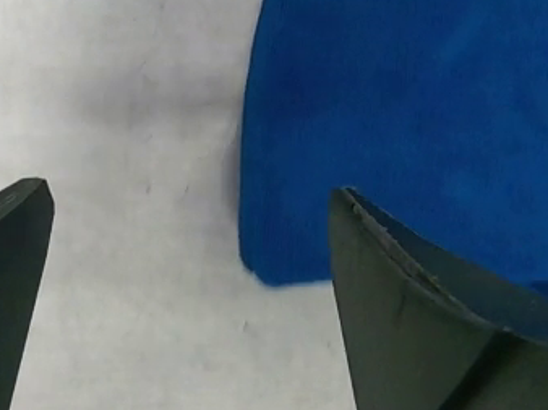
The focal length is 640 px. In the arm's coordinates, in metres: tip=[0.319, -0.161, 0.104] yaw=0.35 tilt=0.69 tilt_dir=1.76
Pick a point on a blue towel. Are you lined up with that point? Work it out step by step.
Blue towel: at (522, 98)
Going straight down, the gripper lands at: (166, 121)
Error right in the picture ≈ 0.137 m
Error up in the picture ≈ 0.008 m
Picture right, in the arm's axes = (cos(yaw), sin(yaw)) = (cos(0.35), sin(0.35)) = (0.939, 0.343)
Picture up, in the arm's axes = (-sin(yaw), cos(yaw)) = (-0.343, 0.939)
Move = error right × picture right + error up × picture up = 0.137 × (0.939, 0.343) + 0.008 × (-0.343, 0.939) = (0.126, 0.055) m
Target = tip + move = (0.319, -0.161) + (0.126, 0.055) = (0.445, -0.106) m
Distance to move = √(0.126² + 0.055²) = 0.137 m
Lined up (within 0.02 m)? 0.137 ≥ 0.02, so no
